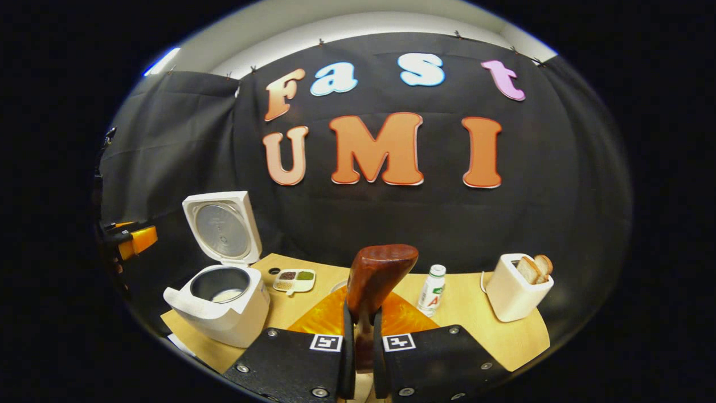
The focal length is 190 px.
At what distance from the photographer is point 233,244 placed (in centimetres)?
42.3

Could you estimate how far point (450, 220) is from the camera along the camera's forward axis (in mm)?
636

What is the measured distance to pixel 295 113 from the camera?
2.387 feet

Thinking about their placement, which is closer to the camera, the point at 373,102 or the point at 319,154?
the point at 373,102

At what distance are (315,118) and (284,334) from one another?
822mm

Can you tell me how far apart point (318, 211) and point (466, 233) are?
2.071 ft

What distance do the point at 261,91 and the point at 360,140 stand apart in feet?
2.27

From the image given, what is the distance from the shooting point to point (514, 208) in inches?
21.01

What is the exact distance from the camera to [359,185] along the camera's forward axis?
2.354 feet

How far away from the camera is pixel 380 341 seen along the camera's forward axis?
63 mm

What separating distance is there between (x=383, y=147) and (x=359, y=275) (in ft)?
2.13

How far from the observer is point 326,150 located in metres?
0.73

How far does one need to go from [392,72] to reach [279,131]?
60.7 centimetres

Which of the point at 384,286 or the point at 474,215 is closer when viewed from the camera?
the point at 384,286

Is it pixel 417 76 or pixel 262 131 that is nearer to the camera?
pixel 417 76

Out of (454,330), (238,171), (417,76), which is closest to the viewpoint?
(454,330)

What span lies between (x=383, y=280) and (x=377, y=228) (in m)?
0.66

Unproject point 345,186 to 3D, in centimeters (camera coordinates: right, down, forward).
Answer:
(-5.1, -6.8, 73.5)

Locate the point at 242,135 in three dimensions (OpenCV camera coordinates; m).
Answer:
(-0.634, -0.411, 0.799)

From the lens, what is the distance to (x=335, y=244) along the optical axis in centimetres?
80.5

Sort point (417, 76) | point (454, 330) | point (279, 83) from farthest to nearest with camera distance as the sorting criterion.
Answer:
point (279, 83) > point (417, 76) > point (454, 330)

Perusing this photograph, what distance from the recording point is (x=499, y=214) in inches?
22.09

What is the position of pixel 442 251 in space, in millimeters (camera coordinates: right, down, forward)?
(343, 229, 663)
